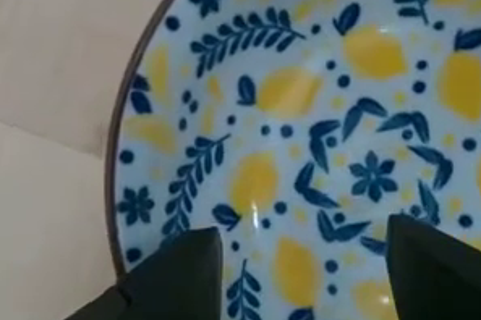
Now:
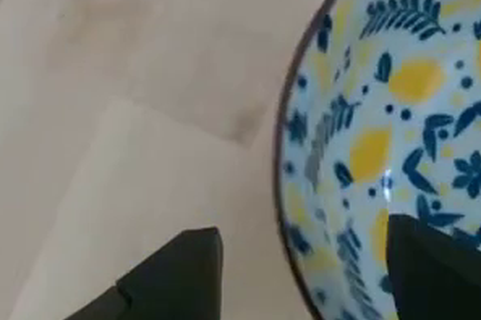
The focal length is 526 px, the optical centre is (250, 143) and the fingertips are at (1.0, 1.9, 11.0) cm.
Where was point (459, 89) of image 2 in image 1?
[337, 90]
